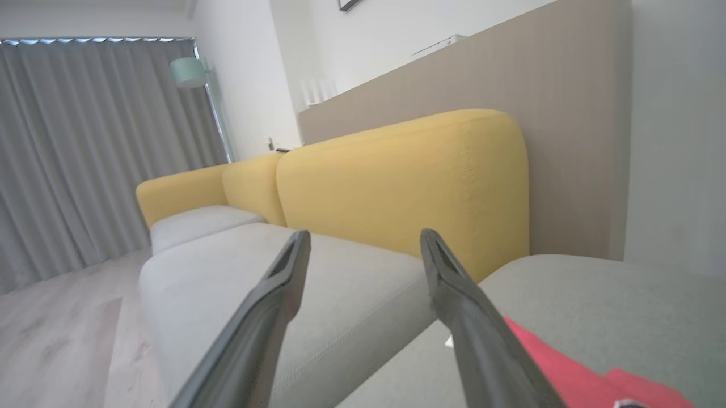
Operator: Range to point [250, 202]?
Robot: 1.8 metres
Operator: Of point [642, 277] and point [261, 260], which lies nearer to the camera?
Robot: point [642, 277]
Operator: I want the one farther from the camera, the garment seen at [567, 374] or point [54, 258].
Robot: point [54, 258]
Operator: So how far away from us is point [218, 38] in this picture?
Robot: 2.3 metres
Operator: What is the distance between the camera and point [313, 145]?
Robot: 1.2 metres
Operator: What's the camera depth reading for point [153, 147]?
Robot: 2.7 metres
